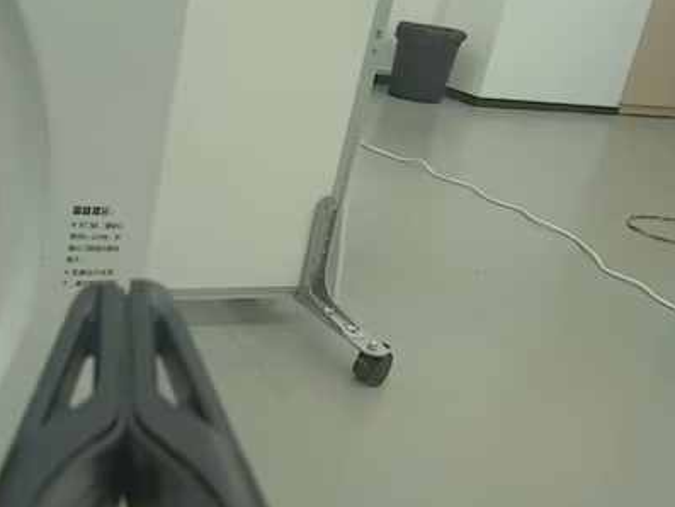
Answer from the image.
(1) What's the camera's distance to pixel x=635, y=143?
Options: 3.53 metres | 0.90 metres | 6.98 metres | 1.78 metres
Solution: 3.53 metres
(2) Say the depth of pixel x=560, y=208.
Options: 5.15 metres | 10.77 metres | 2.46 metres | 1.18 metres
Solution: 2.46 metres
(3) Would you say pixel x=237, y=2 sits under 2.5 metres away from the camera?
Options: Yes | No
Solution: Yes
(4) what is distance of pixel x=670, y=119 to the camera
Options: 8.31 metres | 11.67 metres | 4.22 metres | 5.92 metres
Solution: 4.22 metres
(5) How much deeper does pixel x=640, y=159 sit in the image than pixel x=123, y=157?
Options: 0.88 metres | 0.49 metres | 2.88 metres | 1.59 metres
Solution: 2.88 metres
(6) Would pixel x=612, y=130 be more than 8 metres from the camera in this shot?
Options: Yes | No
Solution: No
